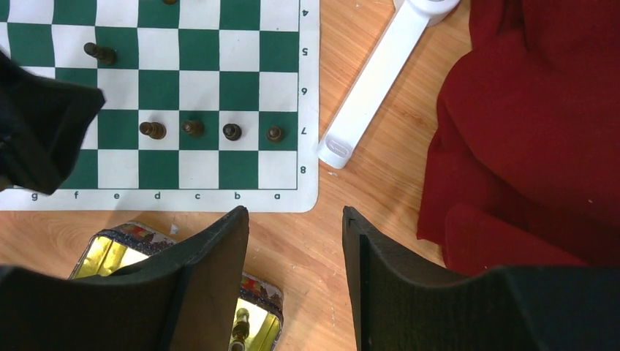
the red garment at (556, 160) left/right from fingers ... Right: 15 centimetres.
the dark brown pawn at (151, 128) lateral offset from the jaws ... Left: 13 centimetres.
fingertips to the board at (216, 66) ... 20 centimetres.
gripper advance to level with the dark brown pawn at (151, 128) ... 12 centimetres.
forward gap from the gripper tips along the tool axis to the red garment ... 4 centimetres.
